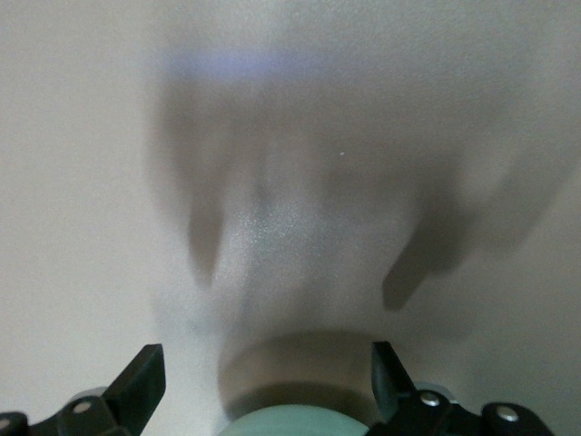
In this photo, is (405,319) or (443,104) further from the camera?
(405,319)

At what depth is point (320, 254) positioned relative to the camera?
0.154 meters

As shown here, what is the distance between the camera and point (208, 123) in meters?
0.133

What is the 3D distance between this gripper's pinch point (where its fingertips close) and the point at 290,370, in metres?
0.038

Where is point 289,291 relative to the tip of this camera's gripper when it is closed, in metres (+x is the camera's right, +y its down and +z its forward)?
(0.009, -0.026, 0.002)

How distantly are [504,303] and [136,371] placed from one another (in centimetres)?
15.3

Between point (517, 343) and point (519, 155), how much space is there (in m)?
0.094

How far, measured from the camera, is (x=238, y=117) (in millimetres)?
130

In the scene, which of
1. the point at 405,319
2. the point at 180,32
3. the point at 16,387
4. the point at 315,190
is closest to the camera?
the point at 180,32

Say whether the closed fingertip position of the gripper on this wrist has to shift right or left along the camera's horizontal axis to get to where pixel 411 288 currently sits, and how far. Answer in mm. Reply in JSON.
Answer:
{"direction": "right", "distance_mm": 64}

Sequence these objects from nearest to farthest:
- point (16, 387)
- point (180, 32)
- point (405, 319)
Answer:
point (180, 32) → point (405, 319) → point (16, 387)

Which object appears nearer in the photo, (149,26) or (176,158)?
(149,26)

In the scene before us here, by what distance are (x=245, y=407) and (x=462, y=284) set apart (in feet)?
0.483

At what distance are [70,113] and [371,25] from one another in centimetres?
11.8

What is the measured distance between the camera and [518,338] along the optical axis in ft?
0.530

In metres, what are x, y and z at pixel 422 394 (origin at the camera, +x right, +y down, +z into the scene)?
(0.040, 0.053, 0.106)

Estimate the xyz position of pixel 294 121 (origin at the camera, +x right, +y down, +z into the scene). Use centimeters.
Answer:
(0.1, -3.6, 12.8)

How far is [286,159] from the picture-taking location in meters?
0.136

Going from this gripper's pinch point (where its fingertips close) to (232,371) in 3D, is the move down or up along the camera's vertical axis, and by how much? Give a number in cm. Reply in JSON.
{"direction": "down", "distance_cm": 2.7}

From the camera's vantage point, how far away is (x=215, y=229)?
6.10 inches

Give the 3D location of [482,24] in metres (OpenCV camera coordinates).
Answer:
(0.058, -0.060, 0.107)

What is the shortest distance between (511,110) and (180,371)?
0.678 ft

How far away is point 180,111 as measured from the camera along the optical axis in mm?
132

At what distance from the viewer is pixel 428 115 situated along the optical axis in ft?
0.399

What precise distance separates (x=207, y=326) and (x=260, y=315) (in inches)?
1.21

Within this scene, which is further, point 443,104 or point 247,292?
point 247,292

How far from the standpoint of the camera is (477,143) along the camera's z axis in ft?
0.406
